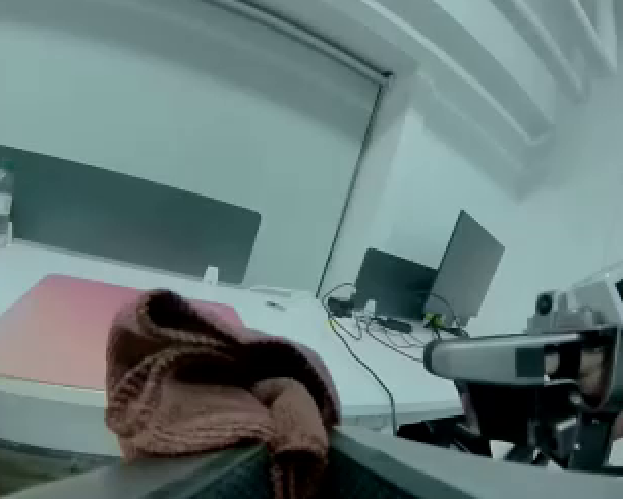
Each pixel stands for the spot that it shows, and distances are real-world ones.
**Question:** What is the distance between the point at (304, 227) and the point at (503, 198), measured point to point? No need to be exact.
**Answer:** Around 1.16 m.

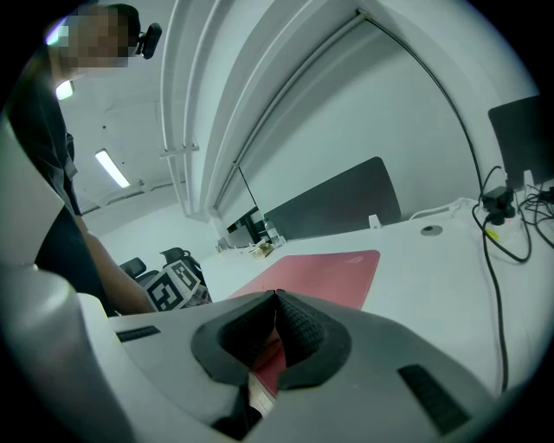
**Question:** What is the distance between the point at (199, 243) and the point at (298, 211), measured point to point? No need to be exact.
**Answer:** Around 3.37 m.

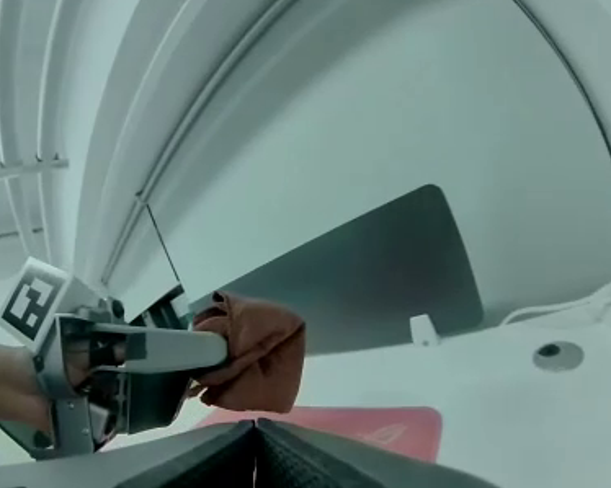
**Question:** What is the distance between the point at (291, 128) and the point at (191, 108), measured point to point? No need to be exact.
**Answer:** Around 0.51 m.

